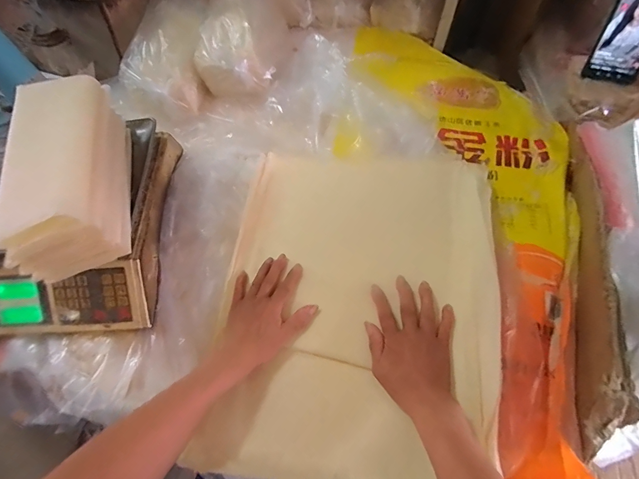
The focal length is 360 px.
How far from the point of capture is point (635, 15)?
60.1 centimetres

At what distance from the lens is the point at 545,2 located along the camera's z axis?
748 mm

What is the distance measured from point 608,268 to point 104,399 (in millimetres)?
622

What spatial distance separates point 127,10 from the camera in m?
0.75

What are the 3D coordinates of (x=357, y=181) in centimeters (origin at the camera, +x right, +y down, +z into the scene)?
(6.3, -10.1, 62.5)

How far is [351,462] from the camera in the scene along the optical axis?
1.329ft

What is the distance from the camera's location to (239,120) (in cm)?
66.5

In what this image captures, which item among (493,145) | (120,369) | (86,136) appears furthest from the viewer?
(493,145)

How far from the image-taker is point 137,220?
487mm

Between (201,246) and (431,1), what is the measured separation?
69.3 centimetres

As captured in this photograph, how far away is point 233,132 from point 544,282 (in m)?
0.55

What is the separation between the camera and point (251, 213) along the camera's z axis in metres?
0.58

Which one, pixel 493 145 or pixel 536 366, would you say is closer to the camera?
pixel 536 366

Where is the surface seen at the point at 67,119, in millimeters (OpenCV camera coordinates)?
(-301, -144, 405)

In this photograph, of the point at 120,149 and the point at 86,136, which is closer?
the point at 86,136

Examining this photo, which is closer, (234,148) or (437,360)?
(437,360)

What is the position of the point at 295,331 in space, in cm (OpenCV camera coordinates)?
(-3.3, 12.1, 47.1)

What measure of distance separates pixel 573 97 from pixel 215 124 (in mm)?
617

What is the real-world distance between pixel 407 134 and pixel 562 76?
0.30 metres

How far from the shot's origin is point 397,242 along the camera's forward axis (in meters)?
0.57

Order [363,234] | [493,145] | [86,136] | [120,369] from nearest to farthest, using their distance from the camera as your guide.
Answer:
[86,136] < [120,369] < [363,234] < [493,145]

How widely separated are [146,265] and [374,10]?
74.6 centimetres

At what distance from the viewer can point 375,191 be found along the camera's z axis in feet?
2.02
